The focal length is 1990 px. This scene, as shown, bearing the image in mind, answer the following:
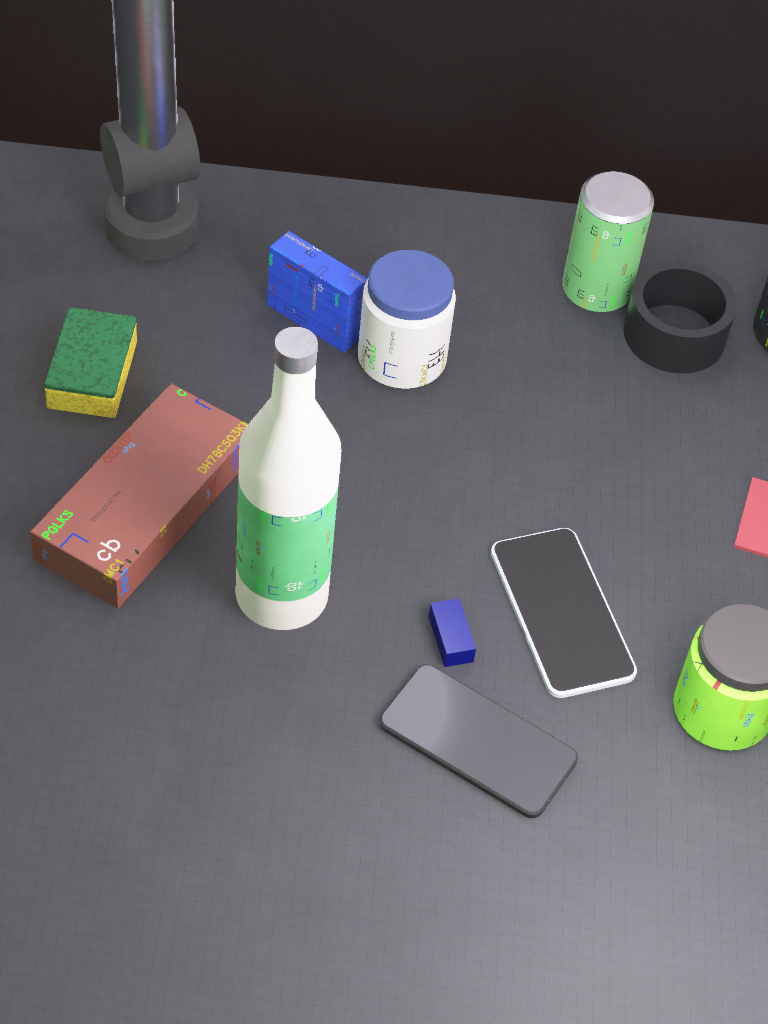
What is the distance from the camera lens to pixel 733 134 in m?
2.139

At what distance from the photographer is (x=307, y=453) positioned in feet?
4.763

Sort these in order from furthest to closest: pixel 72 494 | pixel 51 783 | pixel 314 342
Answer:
pixel 72 494 → pixel 51 783 → pixel 314 342

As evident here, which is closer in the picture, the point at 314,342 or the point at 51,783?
the point at 314,342

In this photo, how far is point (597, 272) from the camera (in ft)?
5.928

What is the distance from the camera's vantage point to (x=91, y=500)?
5.330 feet

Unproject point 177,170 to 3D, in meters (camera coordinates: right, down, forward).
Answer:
(-0.185, -0.305, 1.782)

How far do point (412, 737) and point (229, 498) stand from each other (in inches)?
10.98

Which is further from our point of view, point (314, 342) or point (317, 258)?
point (317, 258)

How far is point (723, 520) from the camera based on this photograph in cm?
171.1

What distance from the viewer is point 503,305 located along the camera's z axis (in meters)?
1.848

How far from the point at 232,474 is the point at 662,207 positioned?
760 mm

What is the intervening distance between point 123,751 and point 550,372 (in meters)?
0.541

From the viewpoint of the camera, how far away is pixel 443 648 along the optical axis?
159.1 cm

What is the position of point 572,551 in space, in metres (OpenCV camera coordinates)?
(0.158, 0.033, 1.669)

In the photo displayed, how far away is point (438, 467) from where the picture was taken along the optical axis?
5.657 ft

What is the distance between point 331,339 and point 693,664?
0.478 meters
